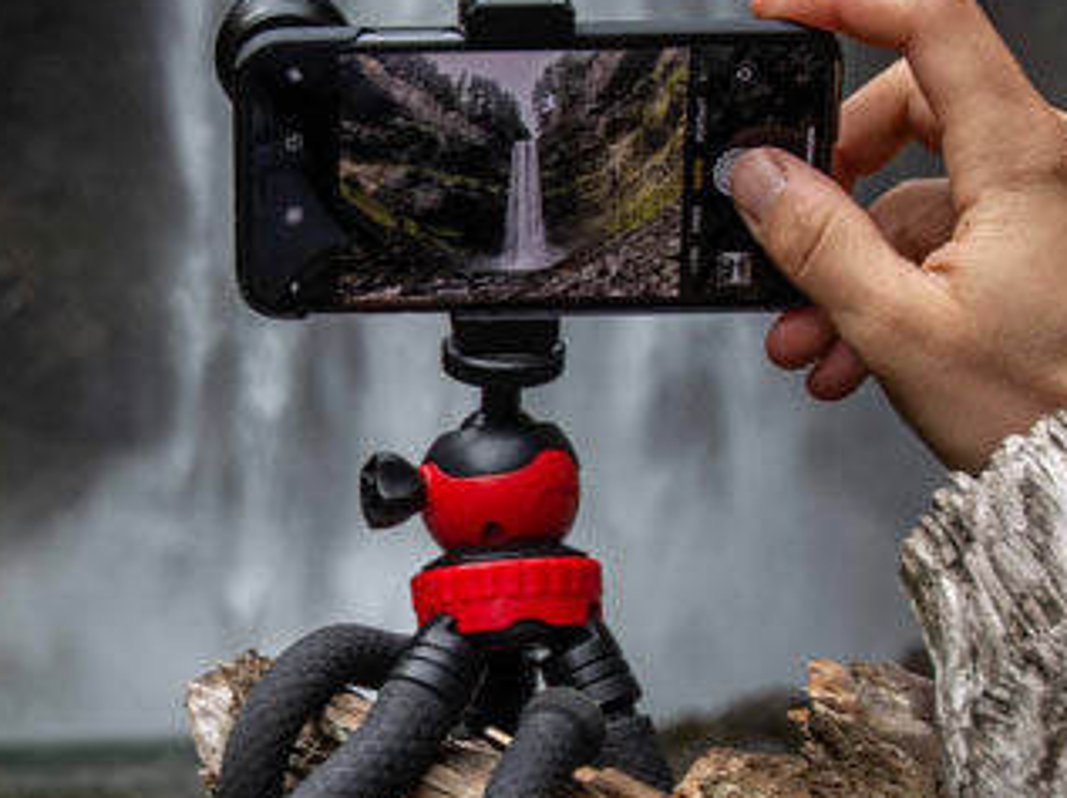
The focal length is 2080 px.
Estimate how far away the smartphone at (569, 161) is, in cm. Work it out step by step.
Edge pixels: (234, 161), (829, 161)
Physical span parallel to the image plane ~ 35.2 cm
Span in the image = 829 - 234 = 595 px
Depth = focal length * physical span / span in the image = 2080 * 35.2 / 595 = 123.1 cm
